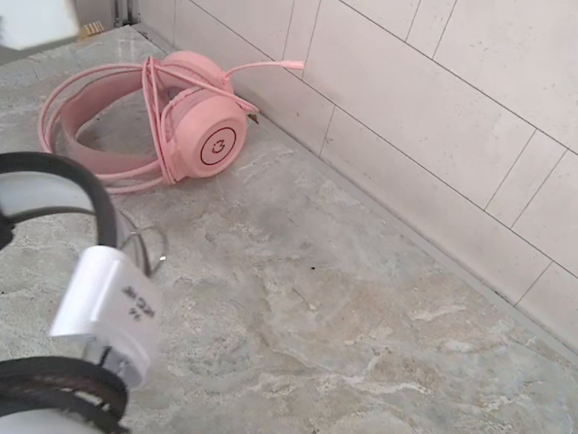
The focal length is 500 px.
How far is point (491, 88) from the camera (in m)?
0.547
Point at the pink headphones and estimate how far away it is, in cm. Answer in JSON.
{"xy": [199, 114], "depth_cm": 55.7}
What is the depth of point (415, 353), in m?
0.548
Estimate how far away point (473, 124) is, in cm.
57.8
